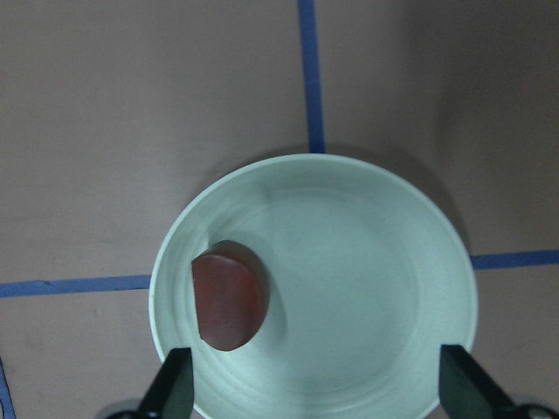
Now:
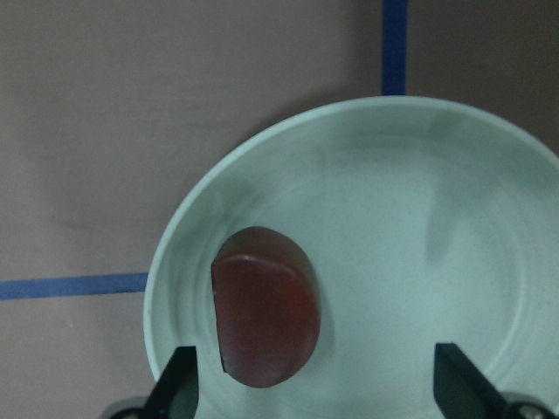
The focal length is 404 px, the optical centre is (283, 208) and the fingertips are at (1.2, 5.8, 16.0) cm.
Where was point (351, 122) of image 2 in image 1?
[285, 170]
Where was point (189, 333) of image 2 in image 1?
[182, 319]
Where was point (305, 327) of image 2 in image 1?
[254, 307]
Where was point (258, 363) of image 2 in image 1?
[221, 331]
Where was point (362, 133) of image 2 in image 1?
[295, 177]
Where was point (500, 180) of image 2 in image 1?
[394, 208]
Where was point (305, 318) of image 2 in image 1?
[255, 298]
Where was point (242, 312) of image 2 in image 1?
[210, 294]
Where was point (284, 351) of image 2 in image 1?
[239, 322]
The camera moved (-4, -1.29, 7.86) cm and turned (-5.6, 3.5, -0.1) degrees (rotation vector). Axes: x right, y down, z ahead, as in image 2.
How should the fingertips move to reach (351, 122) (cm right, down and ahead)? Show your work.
Same point in image 1: (285, 170)
Lens distortion: small
Without the rotation = (285, 170) rotated by (5.6, -3.5, 0.1) degrees = (260, 130)
Disparity in x = 260 − 351 = -91 px
Pixels from centre = 260 − 283 = -23 px
Depth = (focal length × move right − pixels from centre × move ahead) / disparity = (404 × (-4) − (-23) × 7.86) / (-91) = (-1616 − (-180.78)) / (-91) = -1435.22 / (-91) = 15.8 cm
Right of the camera = (x − centre x) × depth / focal length = (351 − 283) × 15.8 / 404 = 2.7 cm
Down from the camera = (y − centre y) × depth / focal length = (122 − 208) × 15.8 / 404 = -3.4 cm
Offset = (right, down, depth) − fingertips = (2.7, -3.4, 15.8) − (1.2, 5.8, 16.0) = (1.5, -9.2, -0.2) cm
Between the fingers? no
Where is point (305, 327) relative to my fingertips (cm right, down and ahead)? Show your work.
Same point in image 1: (254, 307)
Lens distortion: small
Without the rotation = (254, 307) rotated by (5.6, -3.5, 0.1) degrees = (230, 266)
Disparity in x = 230 − 305 = -75 px
Pixels from centre = 230 − 283 = -53 px
Depth = (focal length × move right − pixels from centre × move ahead) / disparity = (404 × (-4) − (-53) × 7.86) / (-75) = (-1616 − (-416.58)) / (-75) = -1199.42 / (-75) = 16.0 cm
Right of the camera = (x − centre x) × depth / focal length = (305 − 283) × 16.0 / 404 = 0.9 cm
Down from the camera = (y − centre y) × depth / focal length = (327 − 208) × 16.0 / 404 = 4.7 cm
Offset = (right, down, depth) − fingertips = (0.9, 4.7, 16.0) − (1.2, 5.8, 16.0) = (-0.3, -1.1, 0.0) cm
Between the fingers? maybe
